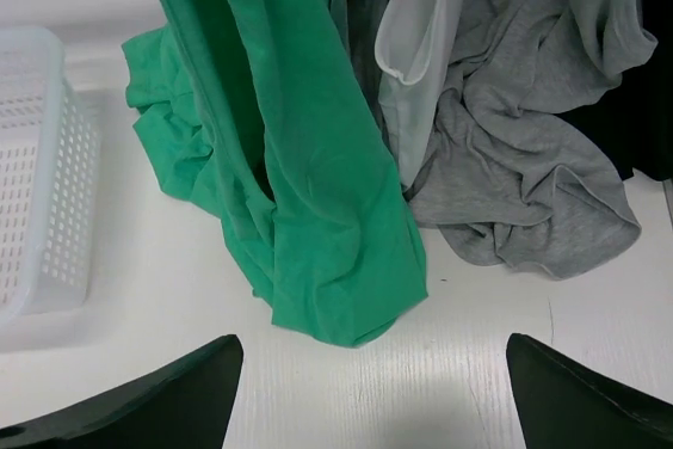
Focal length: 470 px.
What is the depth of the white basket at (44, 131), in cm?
39.6
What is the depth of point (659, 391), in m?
0.37
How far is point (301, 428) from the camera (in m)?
0.39
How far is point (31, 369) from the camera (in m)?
0.44
